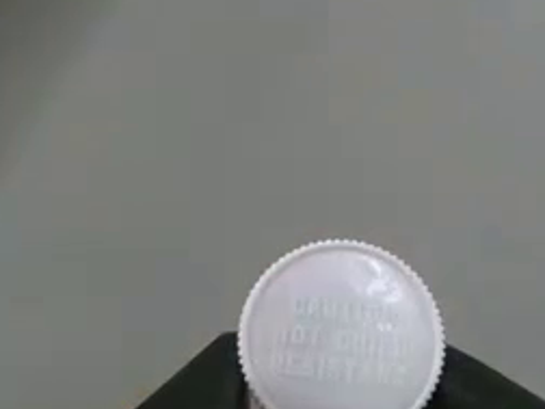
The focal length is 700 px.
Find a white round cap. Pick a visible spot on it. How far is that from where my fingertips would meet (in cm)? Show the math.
Where the fingertips would meet: at (330, 364), depth: about 11.0 cm
White round cap: at (340, 342), depth: about 8.5 cm
Forward = object depth - fingertip depth = 8.5 - 11.0 = -2.5 cm
Right of the fingertips: about -0.1 cm
Down from the fingertips: about -0.7 cm
Total distance = sqrt(forward^2 + right^2 + down^2) = sqrt((-2.5)^2 + (-0.1)^2 + (-0.7)^2) = 2.6 cm
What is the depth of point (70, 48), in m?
0.214
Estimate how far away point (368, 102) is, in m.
0.213
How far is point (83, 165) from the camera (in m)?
0.198
